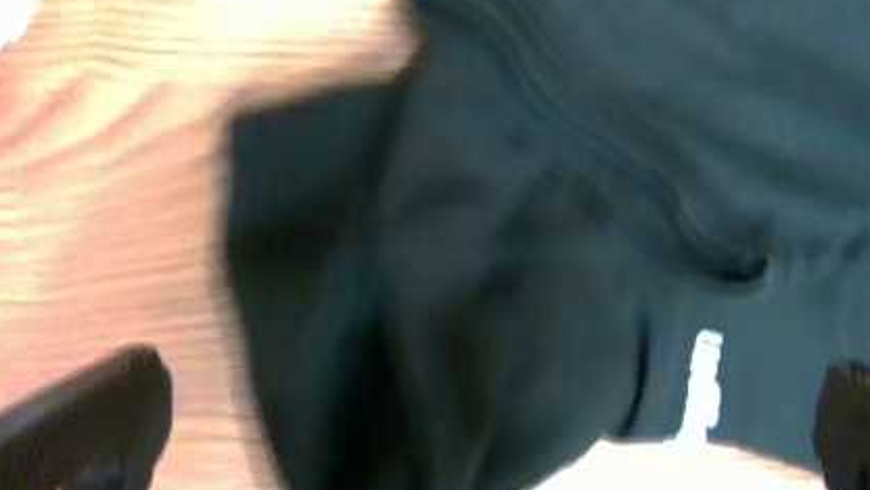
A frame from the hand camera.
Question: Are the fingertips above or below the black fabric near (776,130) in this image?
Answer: below

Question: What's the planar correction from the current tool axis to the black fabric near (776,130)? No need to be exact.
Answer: 10 centimetres right, then 3 centimetres down

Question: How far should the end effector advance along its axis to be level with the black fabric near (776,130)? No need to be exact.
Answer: 16 centimetres

